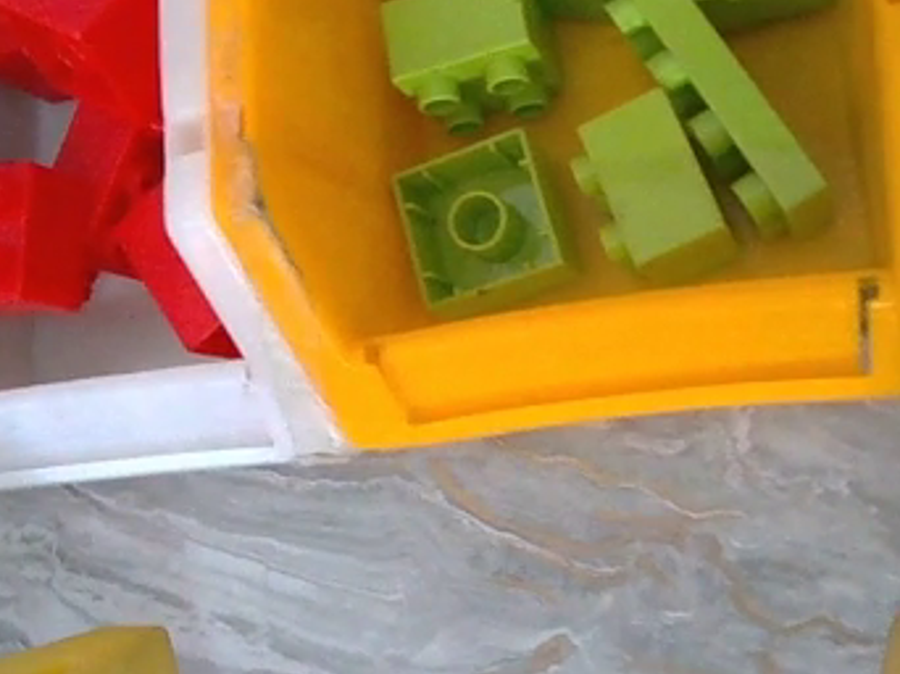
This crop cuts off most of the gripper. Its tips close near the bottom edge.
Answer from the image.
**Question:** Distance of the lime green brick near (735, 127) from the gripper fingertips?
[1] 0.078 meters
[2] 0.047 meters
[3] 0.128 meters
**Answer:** [3]

